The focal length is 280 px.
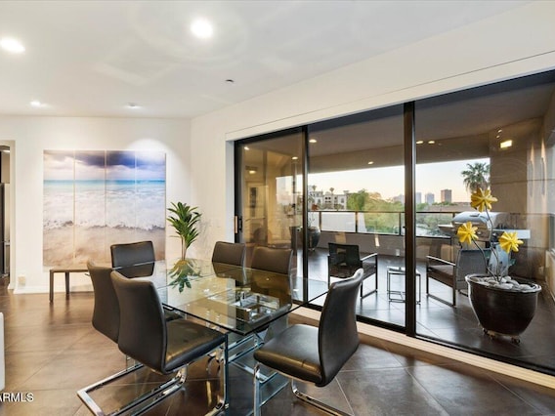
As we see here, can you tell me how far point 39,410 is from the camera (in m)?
1.91

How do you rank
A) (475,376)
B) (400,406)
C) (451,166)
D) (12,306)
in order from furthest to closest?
(12,306), (451,166), (475,376), (400,406)

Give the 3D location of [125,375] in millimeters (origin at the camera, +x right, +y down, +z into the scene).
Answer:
(-1263, 1393, 2311)

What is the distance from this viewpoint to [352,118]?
3329mm

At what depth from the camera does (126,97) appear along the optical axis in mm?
3936

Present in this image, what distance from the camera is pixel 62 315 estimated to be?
359 centimetres

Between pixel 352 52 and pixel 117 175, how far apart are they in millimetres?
4165

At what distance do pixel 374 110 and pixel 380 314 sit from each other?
7.60 feet

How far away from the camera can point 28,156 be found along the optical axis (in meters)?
4.69

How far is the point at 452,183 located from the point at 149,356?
2.91m

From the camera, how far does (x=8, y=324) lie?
3.31 meters

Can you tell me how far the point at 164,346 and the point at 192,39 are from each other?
2551mm

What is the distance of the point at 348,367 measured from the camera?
8.04 ft

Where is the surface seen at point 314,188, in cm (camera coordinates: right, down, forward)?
(49, -26, 377)

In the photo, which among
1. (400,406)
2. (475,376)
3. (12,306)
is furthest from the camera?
(12,306)

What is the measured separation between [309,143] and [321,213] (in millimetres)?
969

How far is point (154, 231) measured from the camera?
488 centimetres

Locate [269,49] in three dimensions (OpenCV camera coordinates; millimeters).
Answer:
(-83, -1581, 2781)

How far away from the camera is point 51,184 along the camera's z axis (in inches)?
185

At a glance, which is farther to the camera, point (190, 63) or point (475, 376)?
point (190, 63)

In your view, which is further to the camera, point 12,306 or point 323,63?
point 12,306

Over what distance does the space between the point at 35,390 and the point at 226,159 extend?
3.37 metres

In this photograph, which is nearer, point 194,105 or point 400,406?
point 400,406
